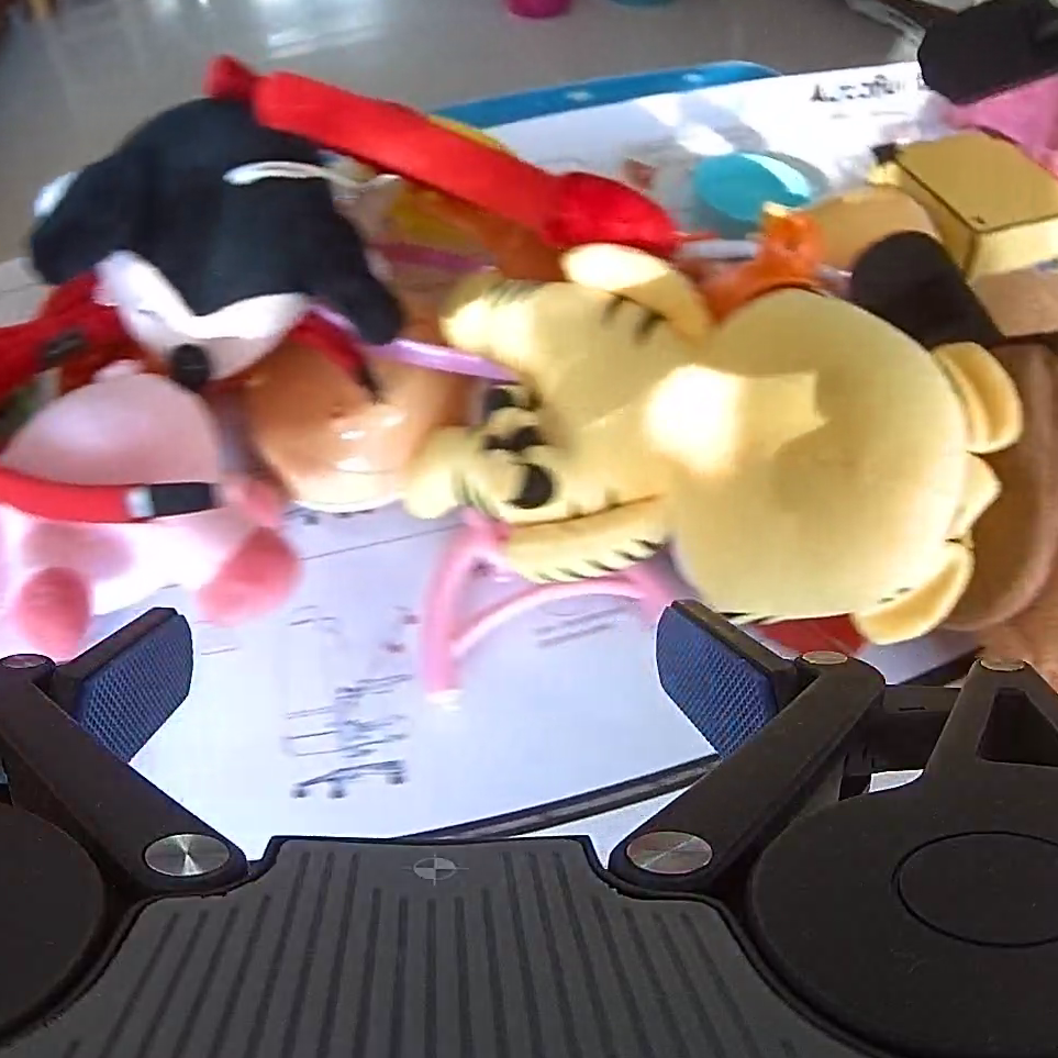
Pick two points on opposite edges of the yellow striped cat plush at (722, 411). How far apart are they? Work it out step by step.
True size: about 9.0 cm
Edges: (689, 578), (745, 304)
Apparent size = sqrt((745 - 689)^2 + (578 - 304)^2) = 280 px
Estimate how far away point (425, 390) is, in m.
0.33
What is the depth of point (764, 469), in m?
0.22
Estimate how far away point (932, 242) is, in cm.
27.1
